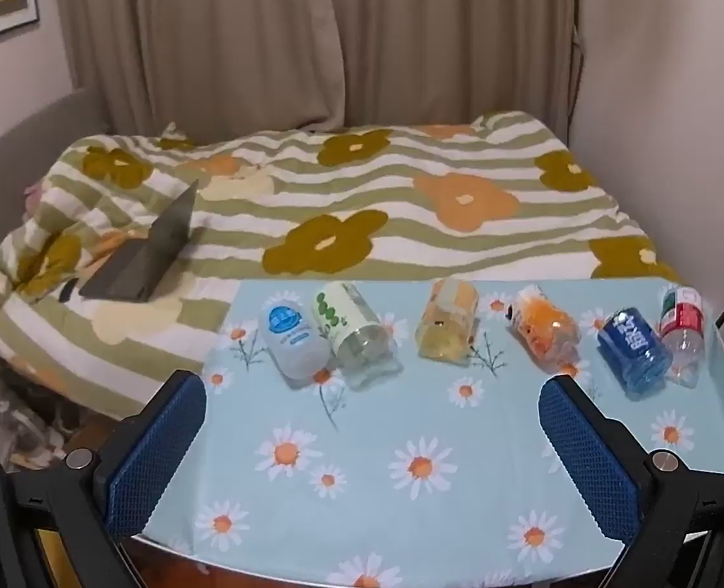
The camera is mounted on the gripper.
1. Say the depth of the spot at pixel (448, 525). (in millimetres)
303
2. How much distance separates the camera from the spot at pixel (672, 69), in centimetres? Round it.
70
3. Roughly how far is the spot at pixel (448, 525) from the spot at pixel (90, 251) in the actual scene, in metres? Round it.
1.11
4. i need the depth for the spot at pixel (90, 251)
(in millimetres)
942
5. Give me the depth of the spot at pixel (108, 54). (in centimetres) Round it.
122
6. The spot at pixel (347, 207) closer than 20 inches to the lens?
No
